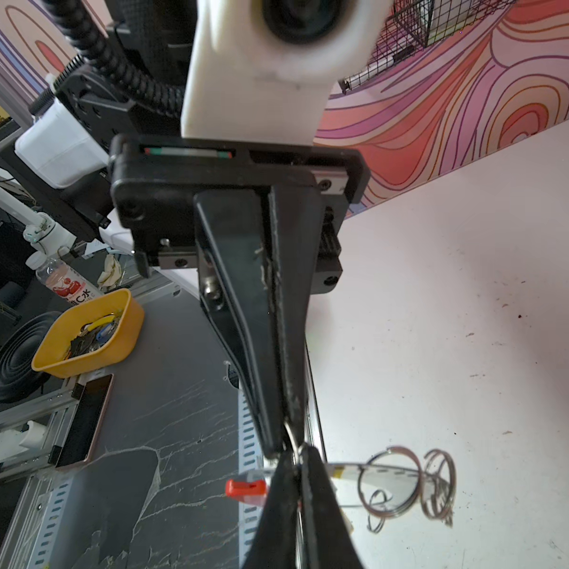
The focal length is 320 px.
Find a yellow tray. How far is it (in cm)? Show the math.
Position in the image: (118, 301)
Edges: (33, 358), (144, 315)
Size in the image = sqrt((144 - 33)^2 + (358 - 315)^2) = 119 px
Real size ≈ 26.6 cm
Depth = focal length * real size / size in the image = 320 * 26.6 / 119 = 71.5 cm
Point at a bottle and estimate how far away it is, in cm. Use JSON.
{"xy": [55, 273], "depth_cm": 76.5}
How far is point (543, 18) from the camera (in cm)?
55.1
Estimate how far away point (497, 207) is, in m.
0.56
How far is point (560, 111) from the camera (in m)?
0.66
